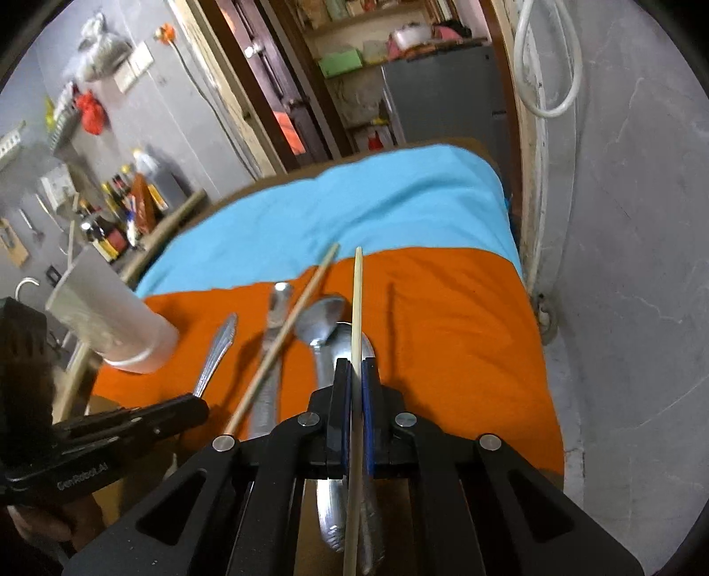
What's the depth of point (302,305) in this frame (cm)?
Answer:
19.6 centimetres
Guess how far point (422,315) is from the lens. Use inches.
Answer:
6.4 inches
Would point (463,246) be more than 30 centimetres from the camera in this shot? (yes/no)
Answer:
no
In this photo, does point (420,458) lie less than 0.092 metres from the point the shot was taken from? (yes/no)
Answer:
yes
